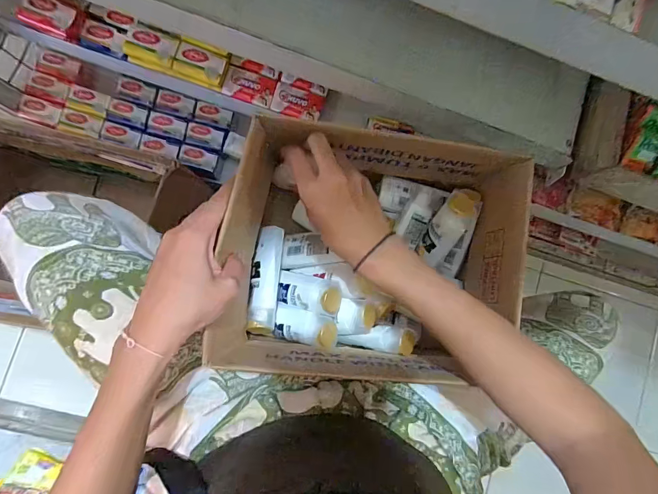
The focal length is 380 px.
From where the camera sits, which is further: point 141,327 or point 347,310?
point 347,310

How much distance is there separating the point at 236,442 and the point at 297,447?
0.204 feet

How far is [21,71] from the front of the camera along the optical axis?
0.855 metres

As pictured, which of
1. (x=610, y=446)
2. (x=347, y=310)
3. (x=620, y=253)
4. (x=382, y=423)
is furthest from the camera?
(x=620, y=253)

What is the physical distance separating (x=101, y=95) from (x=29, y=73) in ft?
0.540

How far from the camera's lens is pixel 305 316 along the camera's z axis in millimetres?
448

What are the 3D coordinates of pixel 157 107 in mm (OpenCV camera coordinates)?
(-360, -296, 856)

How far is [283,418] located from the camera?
1.286 ft

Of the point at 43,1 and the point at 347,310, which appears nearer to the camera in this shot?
the point at 347,310

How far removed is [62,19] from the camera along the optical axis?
2.145 feet

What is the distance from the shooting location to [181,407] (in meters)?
0.409

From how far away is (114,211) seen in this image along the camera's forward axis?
1.797 ft

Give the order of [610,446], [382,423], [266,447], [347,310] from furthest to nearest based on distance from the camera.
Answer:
[347,310] → [382,423] → [266,447] → [610,446]

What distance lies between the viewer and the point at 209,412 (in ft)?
1.323

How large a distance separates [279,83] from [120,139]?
40.7 centimetres

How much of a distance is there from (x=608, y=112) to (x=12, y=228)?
742mm

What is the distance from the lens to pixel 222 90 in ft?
2.159

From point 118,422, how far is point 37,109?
817 millimetres

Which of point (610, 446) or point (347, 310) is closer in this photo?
point (610, 446)

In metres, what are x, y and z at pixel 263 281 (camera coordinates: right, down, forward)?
(-0.074, 0.040, 0.454)

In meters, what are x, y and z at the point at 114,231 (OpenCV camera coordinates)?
(-0.263, -0.019, 0.503)

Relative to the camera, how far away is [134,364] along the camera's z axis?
286 millimetres

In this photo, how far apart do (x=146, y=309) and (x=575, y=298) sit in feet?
1.837
